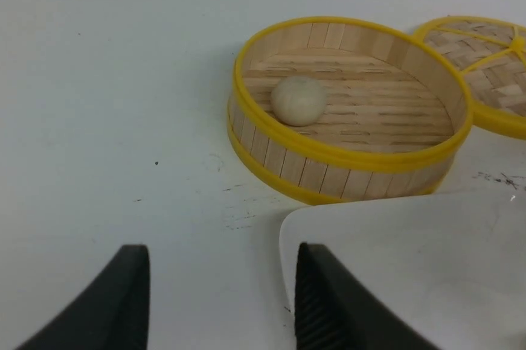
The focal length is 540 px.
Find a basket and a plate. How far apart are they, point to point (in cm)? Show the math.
Basket: pixel (334, 174), depth ≈ 45.6 cm
Plate: pixel (418, 242), depth ≈ 45.6 cm
Offset in the image plane ≈ 8.9 cm
Depth offset = 45.6 - 45.6 = 0.0 cm
Distance = sqrt(offset in the image plane^2 + depth offset^2) = sqrt(8.9^2 + 0.0^2) = 8.9 cm
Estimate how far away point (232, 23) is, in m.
0.701
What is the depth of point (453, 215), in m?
0.474
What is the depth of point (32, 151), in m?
0.511
